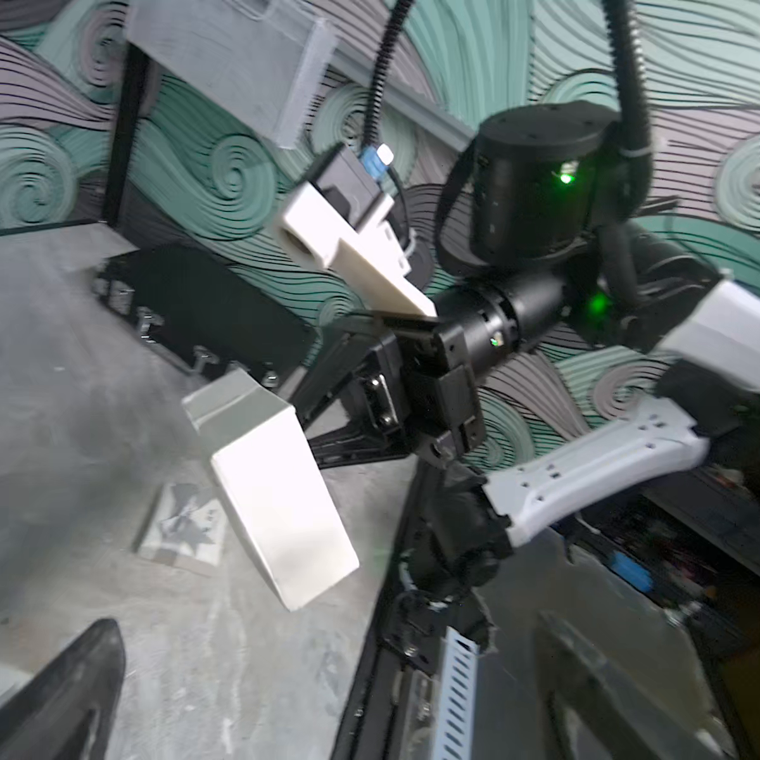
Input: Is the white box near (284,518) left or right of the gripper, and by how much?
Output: left by 15 mm
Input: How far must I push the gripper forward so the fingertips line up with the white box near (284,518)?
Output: 57 mm
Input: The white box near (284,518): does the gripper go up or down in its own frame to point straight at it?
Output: down
